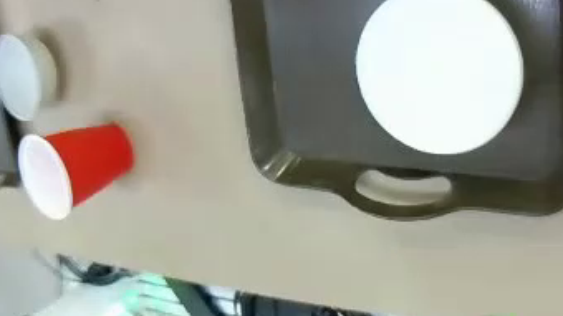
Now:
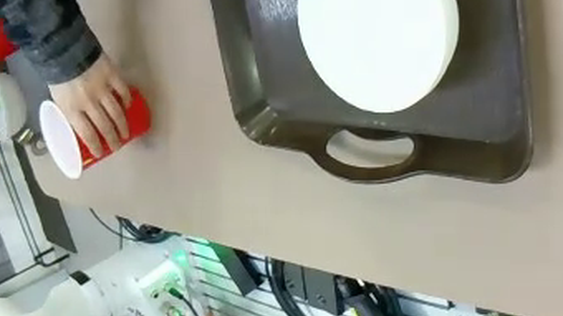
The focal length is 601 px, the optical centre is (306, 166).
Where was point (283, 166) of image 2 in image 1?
[297, 205]
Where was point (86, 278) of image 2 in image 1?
out of view
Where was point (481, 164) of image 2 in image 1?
[527, 199]
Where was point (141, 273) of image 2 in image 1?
out of view
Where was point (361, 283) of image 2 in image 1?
out of view
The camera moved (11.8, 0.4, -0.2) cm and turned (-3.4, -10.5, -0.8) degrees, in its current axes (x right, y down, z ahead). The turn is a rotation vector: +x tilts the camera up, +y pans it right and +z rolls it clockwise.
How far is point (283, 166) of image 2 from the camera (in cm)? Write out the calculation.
In image 1: (297, 205)
Lens distortion: small
Without the rotation = (297, 205) rotated by (3.4, 10.5, 0.8) degrees = (408, 170)
Disparity in x = 408 − 283 = 125 px
Pixels from centre = 408 − 306 = 102 px
Depth = (focal length × move right − pixels from centre × move ahead) ÷ disparity = (601 × 11.8 − 102 × (-0.2)) ÷ 125 = (7091.8 − (-20.4)) ÷ 125 = 7112.2 ÷ 125 = 56.9 cm
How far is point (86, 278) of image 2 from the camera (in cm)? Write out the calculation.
In image 1: out of view, so can't triangulate
Depth ≈ 106.3 cm
